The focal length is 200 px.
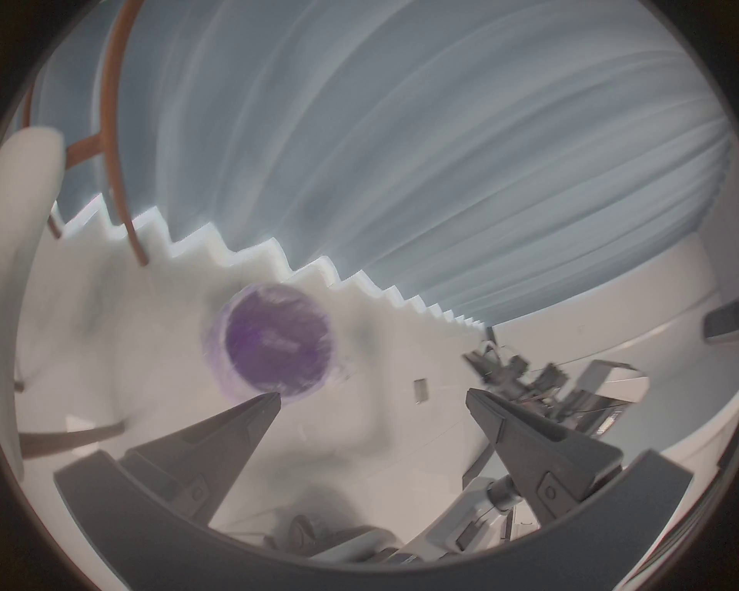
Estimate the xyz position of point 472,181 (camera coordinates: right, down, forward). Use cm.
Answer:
(25.2, -28.0, 41.8)

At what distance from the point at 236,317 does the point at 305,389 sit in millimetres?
185

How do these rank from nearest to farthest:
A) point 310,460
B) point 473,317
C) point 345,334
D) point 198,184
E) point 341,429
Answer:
point 198,184, point 310,460, point 341,429, point 345,334, point 473,317

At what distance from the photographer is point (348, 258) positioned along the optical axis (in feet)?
2.382

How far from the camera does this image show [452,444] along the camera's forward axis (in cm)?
92.1

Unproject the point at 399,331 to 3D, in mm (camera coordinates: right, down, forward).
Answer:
(154, 181, 997)

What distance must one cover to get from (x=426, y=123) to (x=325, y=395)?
74.8 cm

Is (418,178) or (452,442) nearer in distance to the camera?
(418,178)

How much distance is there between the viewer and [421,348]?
106.9cm

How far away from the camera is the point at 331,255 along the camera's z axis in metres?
0.778

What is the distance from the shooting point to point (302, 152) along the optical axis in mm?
327

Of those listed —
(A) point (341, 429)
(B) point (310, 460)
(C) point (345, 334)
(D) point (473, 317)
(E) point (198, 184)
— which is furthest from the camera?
(D) point (473, 317)

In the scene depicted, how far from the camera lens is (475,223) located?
0.578 m

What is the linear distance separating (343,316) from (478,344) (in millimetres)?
1515

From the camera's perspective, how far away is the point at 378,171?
1.177 feet

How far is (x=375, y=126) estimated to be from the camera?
1.046 ft

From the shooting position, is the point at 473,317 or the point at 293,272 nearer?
the point at 293,272

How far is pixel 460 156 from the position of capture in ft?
1.315

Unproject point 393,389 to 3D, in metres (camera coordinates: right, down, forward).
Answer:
(0.106, 0.402, 0.815)

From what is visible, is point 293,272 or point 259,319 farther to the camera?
point 293,272

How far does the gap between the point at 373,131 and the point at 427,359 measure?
1054 millimetres

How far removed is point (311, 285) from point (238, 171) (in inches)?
18.60

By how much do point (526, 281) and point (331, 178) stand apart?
115.4 cm
